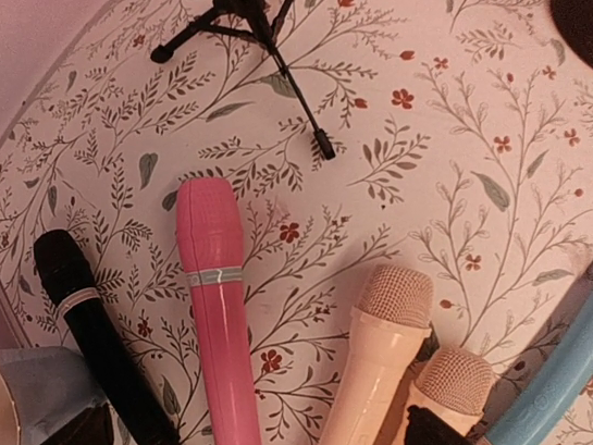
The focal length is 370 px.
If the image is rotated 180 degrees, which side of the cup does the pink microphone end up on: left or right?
left

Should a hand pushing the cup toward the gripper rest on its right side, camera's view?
no

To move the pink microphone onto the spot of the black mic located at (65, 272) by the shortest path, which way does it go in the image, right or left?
left

